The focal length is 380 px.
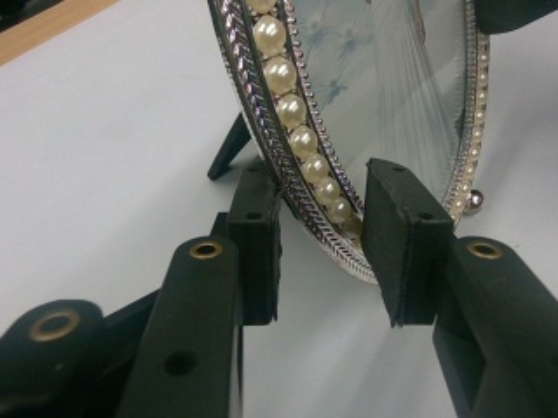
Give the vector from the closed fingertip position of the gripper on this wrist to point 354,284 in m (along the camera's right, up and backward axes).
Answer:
(0.023, -0.037, -0.055)

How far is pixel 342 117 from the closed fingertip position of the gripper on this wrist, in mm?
23

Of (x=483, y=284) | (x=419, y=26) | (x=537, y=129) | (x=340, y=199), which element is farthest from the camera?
(x=537, y=129)

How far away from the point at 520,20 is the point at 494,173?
0.261 ft

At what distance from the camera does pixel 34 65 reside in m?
0.29

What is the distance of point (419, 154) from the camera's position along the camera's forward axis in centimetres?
13.8

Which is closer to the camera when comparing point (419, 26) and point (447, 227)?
point (447, 227)

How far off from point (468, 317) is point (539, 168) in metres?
0.17

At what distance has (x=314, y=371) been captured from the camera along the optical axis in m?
0.14

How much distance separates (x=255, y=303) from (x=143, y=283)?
0.344ft

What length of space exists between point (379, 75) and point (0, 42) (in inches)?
14.99

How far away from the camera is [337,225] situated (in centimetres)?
10.1

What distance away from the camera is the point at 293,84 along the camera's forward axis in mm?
86

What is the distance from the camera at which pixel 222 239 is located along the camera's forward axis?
0.260ft

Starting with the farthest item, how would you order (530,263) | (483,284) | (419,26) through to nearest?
(530,263), (419,26), (483,284)

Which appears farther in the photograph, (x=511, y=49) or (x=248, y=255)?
(x=511, y=49)

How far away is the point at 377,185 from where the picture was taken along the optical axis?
0.10 metres

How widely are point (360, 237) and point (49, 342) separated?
7.5 cm

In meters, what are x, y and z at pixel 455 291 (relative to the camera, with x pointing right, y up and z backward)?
(0.035, -0.016, -0.072)

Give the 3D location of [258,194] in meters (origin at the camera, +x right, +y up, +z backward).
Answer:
(-0.005, 0.004, -0.091)

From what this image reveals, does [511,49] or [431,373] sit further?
[511,49]

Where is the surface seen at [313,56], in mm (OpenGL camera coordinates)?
(9, 40, -99)

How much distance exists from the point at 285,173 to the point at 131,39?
27.5cm

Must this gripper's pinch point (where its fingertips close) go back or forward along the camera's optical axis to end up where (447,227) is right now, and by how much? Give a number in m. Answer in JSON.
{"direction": "back", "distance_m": 0.029}

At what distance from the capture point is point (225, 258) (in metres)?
0.07

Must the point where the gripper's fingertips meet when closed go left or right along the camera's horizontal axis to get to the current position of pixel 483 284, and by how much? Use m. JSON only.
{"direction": "right", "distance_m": 0.026}

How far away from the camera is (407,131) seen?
131mm
